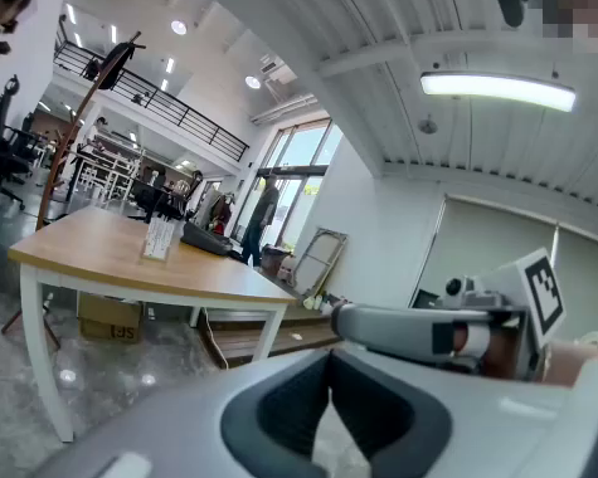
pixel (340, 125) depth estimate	7.5 feet.
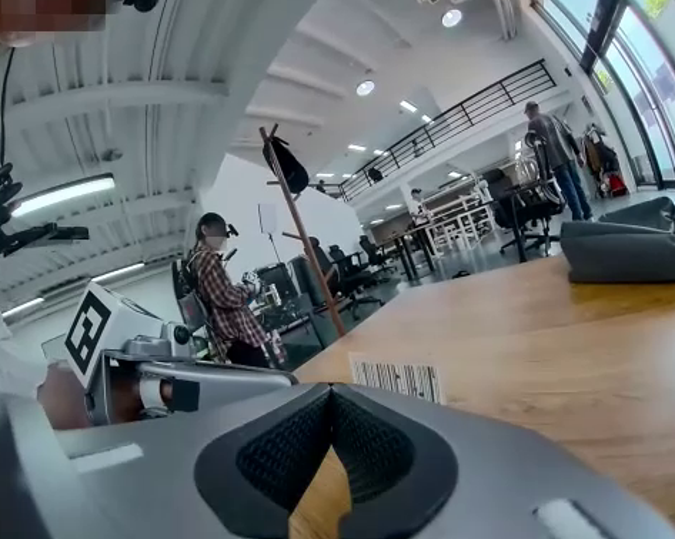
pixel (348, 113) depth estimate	17.0 feet.
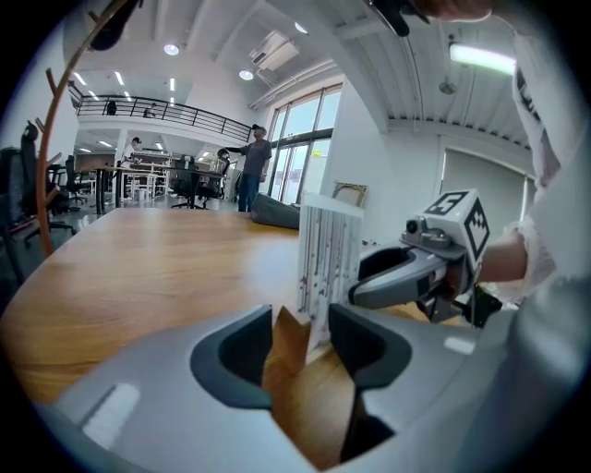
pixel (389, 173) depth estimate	7.1 feet.
